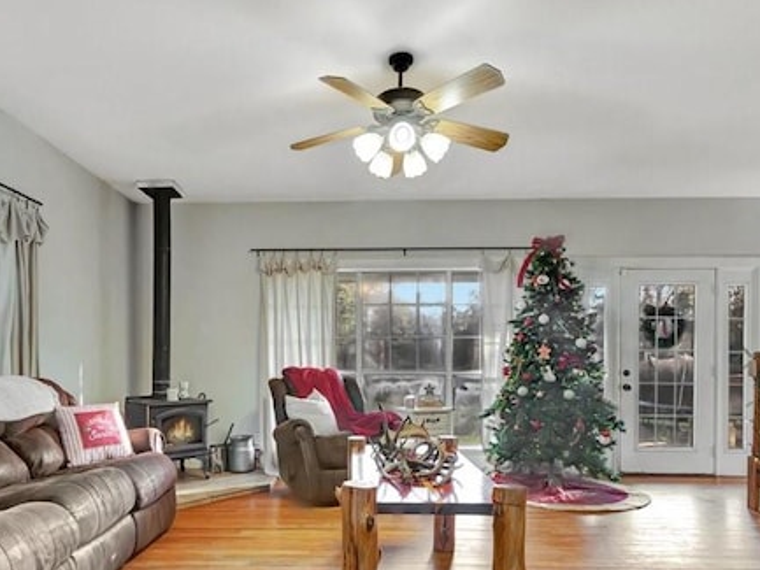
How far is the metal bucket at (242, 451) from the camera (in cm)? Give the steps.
Endpoints: (240, 434), (240, 473)
Actual size ≈ 34.6 cm
Size in the image = 473 - 434 = 39 px
Focal length ≈ 600 px
Depth = focal length · actual size / size in the image = 600 · 34.6 / 39 = 532.3 cm
